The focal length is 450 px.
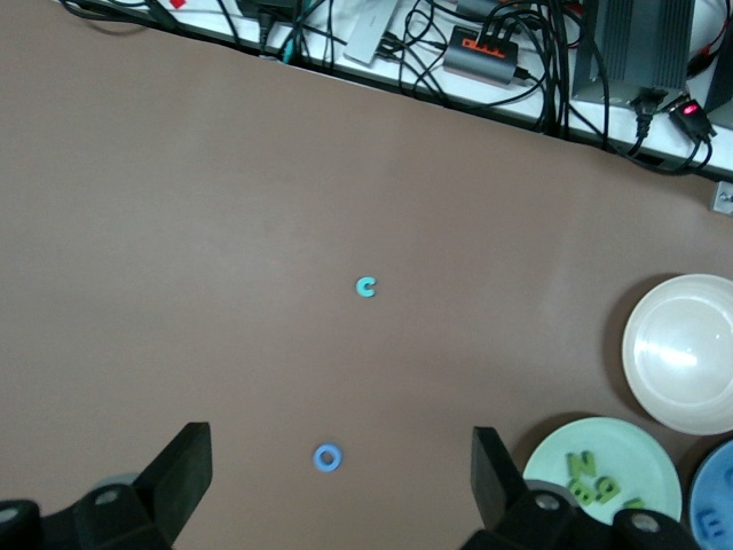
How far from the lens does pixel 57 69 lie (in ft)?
1.916

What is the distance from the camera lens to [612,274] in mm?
579

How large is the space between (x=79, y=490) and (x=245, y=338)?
280 mm

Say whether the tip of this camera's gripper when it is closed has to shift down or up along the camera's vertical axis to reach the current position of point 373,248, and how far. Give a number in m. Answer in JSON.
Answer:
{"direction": "up", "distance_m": 0.103}

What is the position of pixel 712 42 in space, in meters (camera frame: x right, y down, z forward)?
(0.453, -0.313, 0.584)

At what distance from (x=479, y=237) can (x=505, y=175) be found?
0.090 meters

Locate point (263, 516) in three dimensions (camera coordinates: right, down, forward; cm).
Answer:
(-13.3, 29.7, 55.3)

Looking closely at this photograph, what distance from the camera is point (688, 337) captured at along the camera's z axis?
1.873ft

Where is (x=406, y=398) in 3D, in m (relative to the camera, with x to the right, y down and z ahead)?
(0.046, 0.151, 0.565)

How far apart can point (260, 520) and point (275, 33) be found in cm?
63.5

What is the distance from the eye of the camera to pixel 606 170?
23.13 inches

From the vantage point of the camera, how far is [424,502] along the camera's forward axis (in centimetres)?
55.7

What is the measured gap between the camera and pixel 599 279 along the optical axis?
22.77 inches

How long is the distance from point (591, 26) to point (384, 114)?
286mm

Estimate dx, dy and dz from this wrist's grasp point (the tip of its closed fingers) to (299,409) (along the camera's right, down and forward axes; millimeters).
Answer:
(-79, 102, 398)

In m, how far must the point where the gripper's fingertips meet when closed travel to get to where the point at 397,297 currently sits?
0.413

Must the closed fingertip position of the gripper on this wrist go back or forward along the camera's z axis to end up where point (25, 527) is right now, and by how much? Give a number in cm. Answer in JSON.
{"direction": "back", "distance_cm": 6.9}

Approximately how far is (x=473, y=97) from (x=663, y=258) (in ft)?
1.081

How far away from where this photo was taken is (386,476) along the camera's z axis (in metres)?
0.559

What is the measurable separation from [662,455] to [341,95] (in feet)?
2.005

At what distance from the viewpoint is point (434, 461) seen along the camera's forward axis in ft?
1.840

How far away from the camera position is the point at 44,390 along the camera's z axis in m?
0.559
